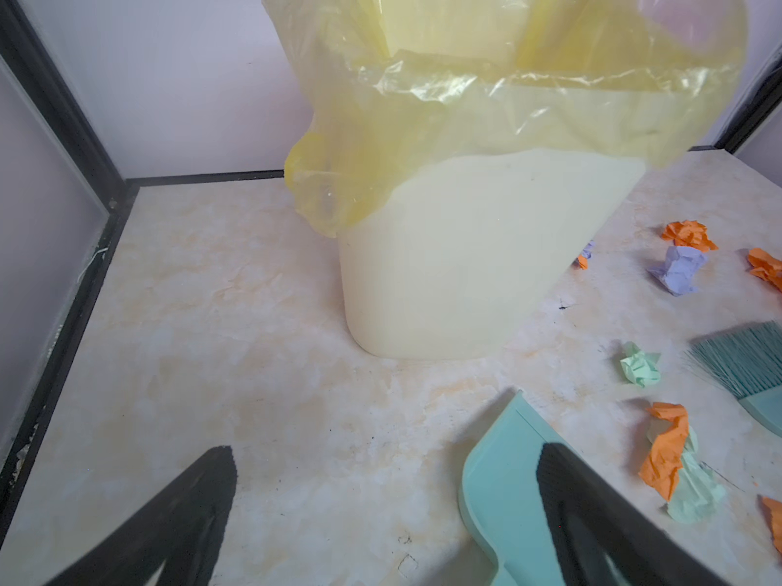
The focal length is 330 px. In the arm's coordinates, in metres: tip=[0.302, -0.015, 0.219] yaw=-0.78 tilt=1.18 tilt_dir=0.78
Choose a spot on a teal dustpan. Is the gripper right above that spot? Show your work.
Teal dustpan: at (500, 497)
Where the gripper would land: (369, 543)
Error right in the picture ≈ 0.111 m
Error up in the picture ≈ 0.028 m
Picture right, in the arm's axes = (cos(yaw), sin(yaw)) = (cos(-0.78), sin(-0.78)) = (0.711, -0.703)
Picture up, in the arm's axes = (-sin(yaw), cos(yaw)) = (0.703, 0.711)
Move = error right · picture right + error up · picture up = 0.111 · (0.711, -0.703) + 0.028 · (0.703, 0.711) = (0.099, -0.058) m
New position = tip + move = (0.302, -0.015) + (0.099, -0.058) = (0.401, -0.073) m
Distance to move = √(0.099² + (-0.058)²) = 0.115 m
Lined up (within 0.02 m)? 0.115 ≥ 0.02, so no
